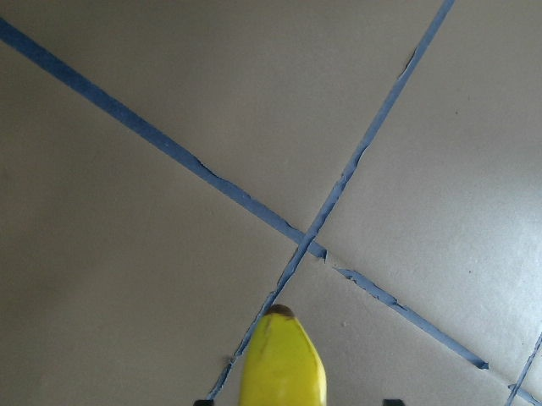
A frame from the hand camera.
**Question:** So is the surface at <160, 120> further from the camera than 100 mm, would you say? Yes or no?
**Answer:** yes

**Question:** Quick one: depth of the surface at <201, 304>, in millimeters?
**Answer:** 289 mm

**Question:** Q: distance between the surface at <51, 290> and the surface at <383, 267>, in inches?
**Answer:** 10.6 in

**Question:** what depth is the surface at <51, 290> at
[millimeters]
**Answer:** 243 mm

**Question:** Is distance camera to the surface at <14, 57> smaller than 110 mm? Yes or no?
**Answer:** no

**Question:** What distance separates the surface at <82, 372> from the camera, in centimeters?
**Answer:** 25.8 cm

